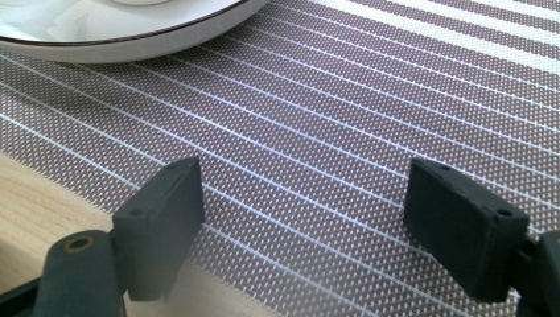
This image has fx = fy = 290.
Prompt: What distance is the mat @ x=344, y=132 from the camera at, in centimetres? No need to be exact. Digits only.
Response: 12

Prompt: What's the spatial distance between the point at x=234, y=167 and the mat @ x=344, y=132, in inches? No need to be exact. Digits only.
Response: 2

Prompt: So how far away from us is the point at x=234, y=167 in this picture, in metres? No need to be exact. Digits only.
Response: 0.11

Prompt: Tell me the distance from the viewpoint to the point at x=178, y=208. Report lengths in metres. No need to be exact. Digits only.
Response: 0.07

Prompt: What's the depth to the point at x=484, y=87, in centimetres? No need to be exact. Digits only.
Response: 14

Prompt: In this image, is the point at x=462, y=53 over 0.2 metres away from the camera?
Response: no

